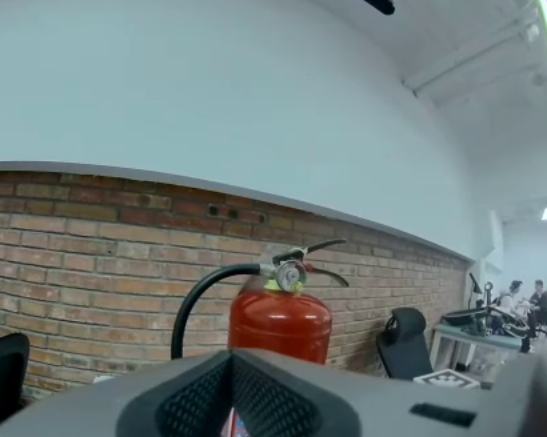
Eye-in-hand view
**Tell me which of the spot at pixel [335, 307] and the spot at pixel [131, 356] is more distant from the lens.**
spot at pixel [335, 307]

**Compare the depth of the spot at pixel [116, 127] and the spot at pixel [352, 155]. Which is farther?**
spot at pixel [352, 155]

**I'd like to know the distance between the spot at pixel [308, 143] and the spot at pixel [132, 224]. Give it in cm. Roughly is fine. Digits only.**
71

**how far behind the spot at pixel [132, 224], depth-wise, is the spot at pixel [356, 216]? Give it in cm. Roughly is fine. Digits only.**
31

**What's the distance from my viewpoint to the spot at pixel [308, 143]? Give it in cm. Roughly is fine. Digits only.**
80

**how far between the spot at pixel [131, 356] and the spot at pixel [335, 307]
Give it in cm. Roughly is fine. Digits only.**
90

